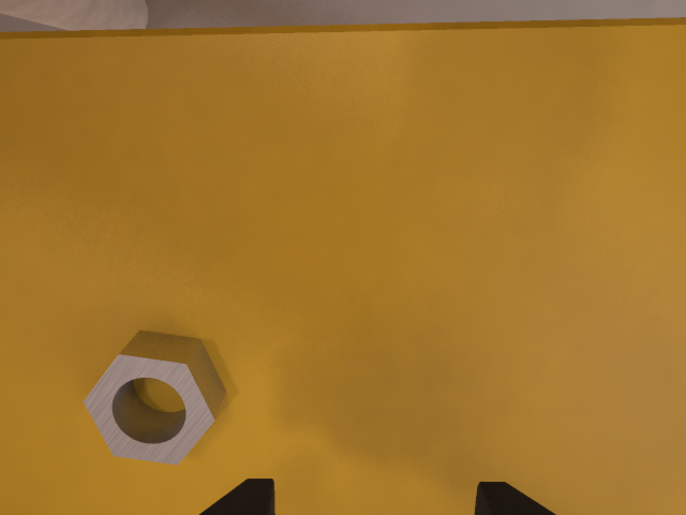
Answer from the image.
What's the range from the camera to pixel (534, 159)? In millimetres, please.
Approx. 157 mm
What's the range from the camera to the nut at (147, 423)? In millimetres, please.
Approx. 169 mm
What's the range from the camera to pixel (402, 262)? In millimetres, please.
Approx. 164 mm
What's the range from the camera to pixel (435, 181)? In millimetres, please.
Approx. 158 mm
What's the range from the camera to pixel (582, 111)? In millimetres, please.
Approx. 153 mm
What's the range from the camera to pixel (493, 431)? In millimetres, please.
Approx. 179 mm
